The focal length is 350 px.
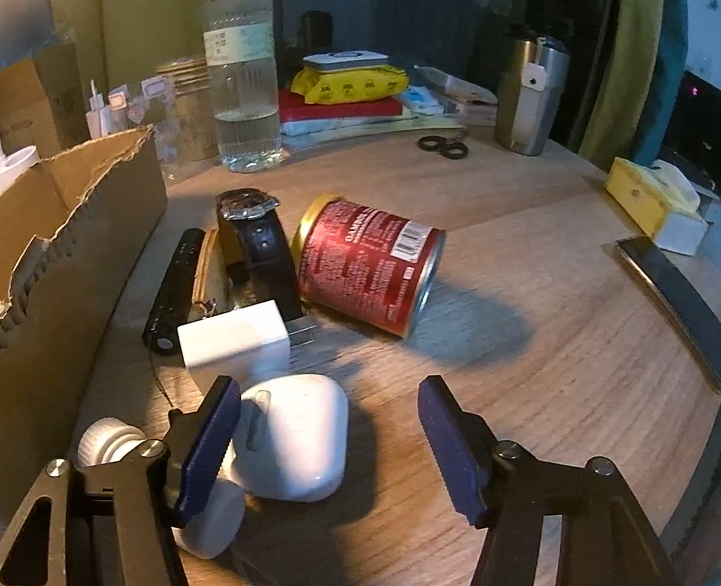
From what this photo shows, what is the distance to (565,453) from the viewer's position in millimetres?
128

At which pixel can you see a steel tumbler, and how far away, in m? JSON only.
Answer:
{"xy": [527, 97], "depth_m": 0.321}

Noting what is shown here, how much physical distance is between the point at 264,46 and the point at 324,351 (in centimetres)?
24.6

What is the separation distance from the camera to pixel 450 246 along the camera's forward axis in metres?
0.232

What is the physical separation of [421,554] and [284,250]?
136 mm

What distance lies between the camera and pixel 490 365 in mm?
164

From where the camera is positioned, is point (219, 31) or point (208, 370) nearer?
point (208, 370)

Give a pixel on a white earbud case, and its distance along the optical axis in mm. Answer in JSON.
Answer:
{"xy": [295, 439], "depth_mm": 108}

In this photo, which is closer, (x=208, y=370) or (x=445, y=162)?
(x=208, y=370)

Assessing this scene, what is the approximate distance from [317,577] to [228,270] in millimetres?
154

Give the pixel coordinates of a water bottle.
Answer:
[241, 63]

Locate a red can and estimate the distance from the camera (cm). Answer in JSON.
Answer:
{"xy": [368, 265], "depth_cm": 14.2}

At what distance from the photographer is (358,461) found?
12.6 centimetres

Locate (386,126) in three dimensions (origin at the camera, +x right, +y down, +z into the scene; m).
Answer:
(0.035, -0.205, 0.392)

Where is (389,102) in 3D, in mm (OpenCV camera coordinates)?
(41, -239, 387)

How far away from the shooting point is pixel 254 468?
10.3cm

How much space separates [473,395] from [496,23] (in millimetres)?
1078

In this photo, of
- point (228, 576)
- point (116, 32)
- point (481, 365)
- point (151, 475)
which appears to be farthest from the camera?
point (116, 32)

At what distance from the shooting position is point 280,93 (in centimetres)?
37.4

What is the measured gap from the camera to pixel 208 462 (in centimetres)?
7.9

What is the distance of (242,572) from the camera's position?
3.46 inches

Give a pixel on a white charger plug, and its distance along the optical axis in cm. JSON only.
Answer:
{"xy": [236, 341], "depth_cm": 12.2}

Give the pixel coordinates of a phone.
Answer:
(676, 304)
